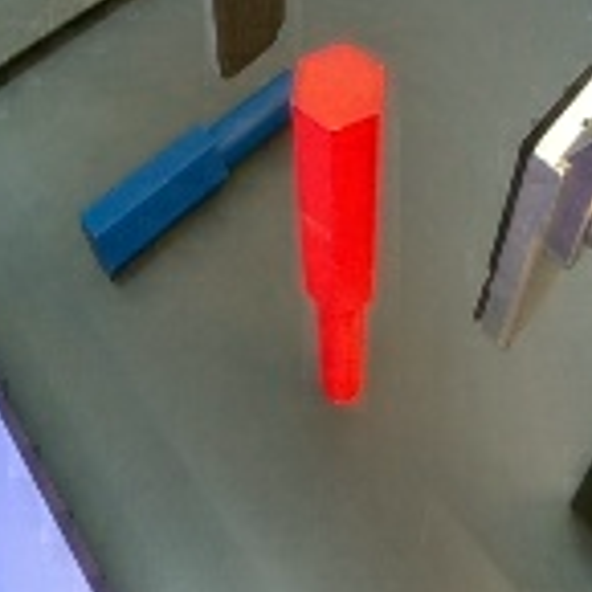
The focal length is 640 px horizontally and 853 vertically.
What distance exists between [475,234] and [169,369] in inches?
4.89

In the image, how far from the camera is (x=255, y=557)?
200 mm

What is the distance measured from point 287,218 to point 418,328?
0.210 feet

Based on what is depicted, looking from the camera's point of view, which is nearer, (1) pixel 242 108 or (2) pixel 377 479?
(2) pixel 377 479

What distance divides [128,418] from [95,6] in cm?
17.9

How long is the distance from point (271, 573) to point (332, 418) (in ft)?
0.145

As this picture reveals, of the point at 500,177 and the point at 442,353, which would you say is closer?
the point at 442,353

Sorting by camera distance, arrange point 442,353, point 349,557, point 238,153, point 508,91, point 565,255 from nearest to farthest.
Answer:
point 565,255 < point 349,557 < point 442,353 < point 238,153 < point 508,91

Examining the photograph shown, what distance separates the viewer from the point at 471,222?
254 millimetres

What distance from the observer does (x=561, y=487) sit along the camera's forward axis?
0.203m

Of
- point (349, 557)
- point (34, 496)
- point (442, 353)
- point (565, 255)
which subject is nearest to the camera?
point (565, 255)

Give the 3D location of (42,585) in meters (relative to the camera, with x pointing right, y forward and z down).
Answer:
(-0.057, 0.145, 0.049)

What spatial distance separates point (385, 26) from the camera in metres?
0.311

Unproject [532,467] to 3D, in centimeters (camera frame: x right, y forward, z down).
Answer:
(7.8, 20.7, 4.2)

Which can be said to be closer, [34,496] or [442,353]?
[34,496]

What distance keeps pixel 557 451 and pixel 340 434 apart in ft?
0.237

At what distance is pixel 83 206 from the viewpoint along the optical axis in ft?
0.883

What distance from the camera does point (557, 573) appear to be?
0.192m

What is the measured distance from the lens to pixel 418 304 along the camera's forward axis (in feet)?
0.782

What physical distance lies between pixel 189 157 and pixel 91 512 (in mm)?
104

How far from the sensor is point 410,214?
25.8cm

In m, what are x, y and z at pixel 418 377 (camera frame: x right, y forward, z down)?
(0.043, 0.224, 0.022)

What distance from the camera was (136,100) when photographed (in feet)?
0.972
